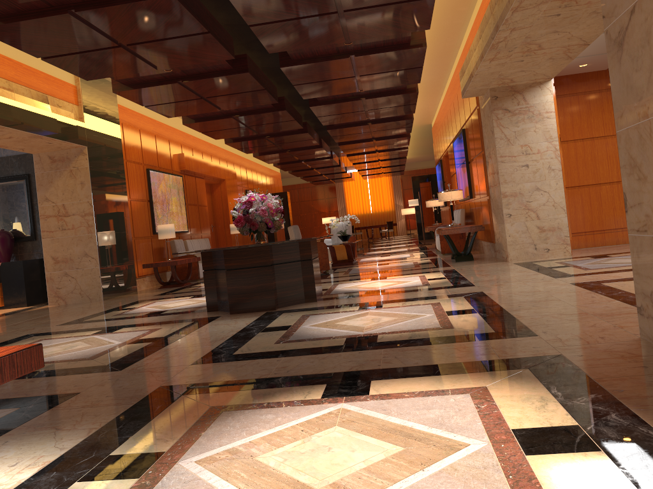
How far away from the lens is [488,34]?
6.60 metres

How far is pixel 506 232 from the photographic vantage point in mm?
8807

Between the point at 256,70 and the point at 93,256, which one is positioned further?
the point at 93,256

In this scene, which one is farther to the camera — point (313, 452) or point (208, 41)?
point (208, 41)

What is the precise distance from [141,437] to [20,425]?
2.77ft

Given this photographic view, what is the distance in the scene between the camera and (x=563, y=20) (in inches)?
234

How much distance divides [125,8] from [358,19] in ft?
8.68

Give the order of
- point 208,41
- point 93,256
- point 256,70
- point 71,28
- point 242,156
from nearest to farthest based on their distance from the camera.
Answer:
point 71,28 → point 208,41 → point 256,70 → point 93,256 → point 242,156

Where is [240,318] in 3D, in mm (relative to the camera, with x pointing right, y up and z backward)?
(-883, -998, -5818)

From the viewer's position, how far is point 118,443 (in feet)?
7.96

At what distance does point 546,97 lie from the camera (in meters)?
8.74

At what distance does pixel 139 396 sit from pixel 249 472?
1431mm

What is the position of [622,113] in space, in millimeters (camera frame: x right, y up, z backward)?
(1655, 611, -3164)

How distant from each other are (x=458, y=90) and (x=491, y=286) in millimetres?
7050

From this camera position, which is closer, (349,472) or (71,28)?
(349,472)

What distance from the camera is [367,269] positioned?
409 inches

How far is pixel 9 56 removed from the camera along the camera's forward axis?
8.29 metres

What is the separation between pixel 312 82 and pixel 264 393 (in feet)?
23.8

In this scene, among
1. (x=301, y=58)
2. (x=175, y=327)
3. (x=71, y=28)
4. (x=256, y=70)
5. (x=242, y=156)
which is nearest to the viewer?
(x=175, y=327)

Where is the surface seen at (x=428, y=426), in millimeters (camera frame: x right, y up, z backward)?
(404, -808, -2230)

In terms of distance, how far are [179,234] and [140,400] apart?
36.6 feet

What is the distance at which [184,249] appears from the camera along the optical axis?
507 inches

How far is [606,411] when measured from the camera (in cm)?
218
